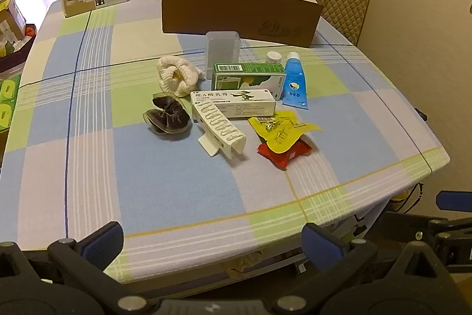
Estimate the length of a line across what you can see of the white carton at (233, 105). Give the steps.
True span ≈ 4.5 cm
Opposite edges: (233, 89), (234, 118)
Apparent span = √((234 - 233)² + (118 - 89)²) = 29 px
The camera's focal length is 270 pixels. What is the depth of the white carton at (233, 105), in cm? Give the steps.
Depth = focal length · true span / apparent span = 270 · 4.5 / 29 = 41.9 cm
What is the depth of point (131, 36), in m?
0.55
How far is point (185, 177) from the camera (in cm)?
35.6
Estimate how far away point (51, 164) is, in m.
0.35
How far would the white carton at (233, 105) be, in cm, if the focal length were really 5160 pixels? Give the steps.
Depth = focal length · true span / apparent span = 5160 · 4.5 / 29 = 800.7 cm
